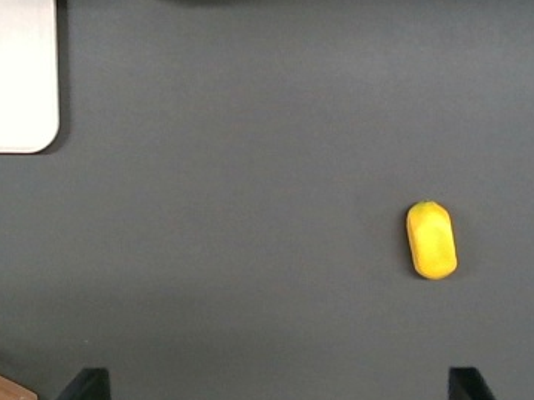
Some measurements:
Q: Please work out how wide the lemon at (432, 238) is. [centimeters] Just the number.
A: 4.8
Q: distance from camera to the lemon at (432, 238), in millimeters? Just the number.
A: 577
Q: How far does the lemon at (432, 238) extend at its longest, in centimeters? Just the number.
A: 8.1
